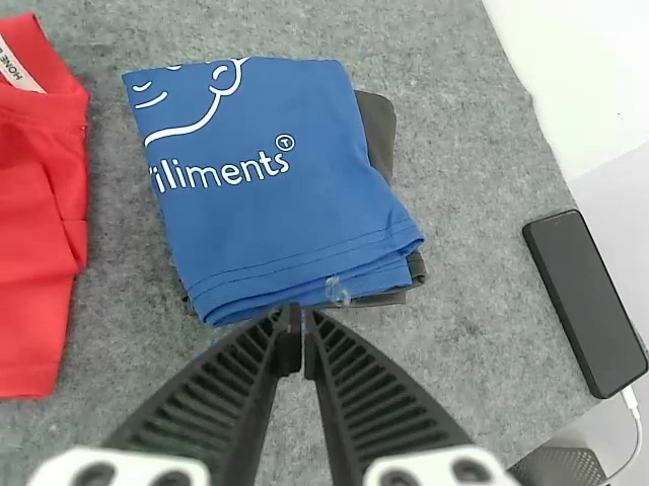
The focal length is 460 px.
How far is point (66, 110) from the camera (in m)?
0.245
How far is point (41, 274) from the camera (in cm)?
23.0
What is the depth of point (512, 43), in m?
0.502
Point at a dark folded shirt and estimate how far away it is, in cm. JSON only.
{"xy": [382, 127], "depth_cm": 33.9}
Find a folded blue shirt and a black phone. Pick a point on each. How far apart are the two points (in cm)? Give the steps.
Folded blue shirt: at (259, 172), depth ~ 28.6 cm
Black phone: at (582, 305), depth ~ 41.4 cm
Offset in the image plane ~ 28.9 cm
Depth offset = 41.4 - 28.6 = 12.8 cm
Straight-line distance = sqrt(offset in the image plane**2 + depth offset**2) = sqrt(28.9**2 + 12.8**2) = 31.6 cm
